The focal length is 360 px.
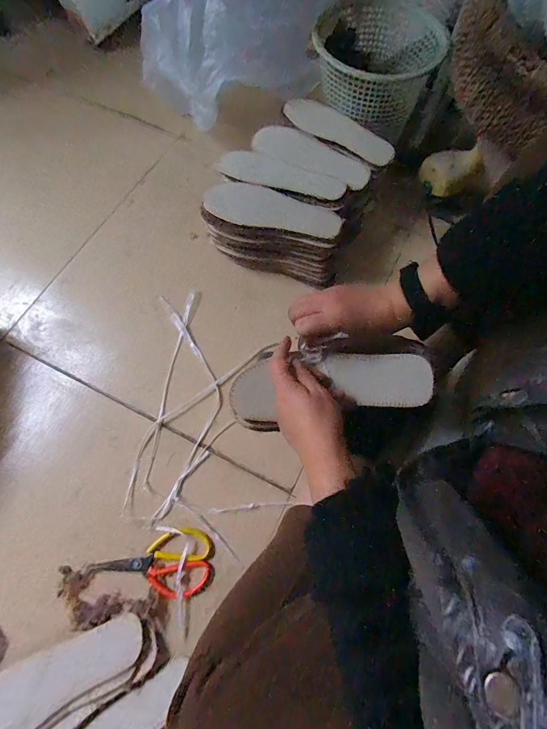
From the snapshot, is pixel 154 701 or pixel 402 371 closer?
pixel 402 371

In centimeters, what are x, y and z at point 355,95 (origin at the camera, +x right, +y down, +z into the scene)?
(15.7, -51.4, 63.2)

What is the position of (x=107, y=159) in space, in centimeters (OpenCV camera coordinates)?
(-39.9, -50.3, 86.6)

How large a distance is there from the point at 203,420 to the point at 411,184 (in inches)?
25.75

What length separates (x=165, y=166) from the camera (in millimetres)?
839

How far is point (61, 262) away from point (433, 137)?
0.811 m

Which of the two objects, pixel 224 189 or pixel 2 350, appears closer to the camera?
pixel 224 189

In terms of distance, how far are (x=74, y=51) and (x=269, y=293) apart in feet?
2.939

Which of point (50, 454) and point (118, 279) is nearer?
point (50, 454)

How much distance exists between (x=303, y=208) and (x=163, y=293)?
1.075ft

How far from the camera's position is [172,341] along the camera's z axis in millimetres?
699

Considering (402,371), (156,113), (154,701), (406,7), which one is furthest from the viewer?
(156,113)

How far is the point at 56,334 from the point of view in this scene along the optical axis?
715 mm

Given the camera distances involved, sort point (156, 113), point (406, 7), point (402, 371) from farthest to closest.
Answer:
point (156, 113) → point (406, 7) → point (402, 371)

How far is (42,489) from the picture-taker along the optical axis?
62.4cm

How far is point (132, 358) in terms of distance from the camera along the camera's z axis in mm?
698

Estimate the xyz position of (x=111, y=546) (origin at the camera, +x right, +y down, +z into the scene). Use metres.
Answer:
(-0.246, 0.276, 0.602)

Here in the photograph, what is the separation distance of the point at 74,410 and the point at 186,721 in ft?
1.559

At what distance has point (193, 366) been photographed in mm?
684

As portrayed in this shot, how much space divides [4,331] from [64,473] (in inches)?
12.11

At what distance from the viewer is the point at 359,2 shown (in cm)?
63.9

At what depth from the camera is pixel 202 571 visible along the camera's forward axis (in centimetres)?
58.4

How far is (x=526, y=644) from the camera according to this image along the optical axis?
0.126m
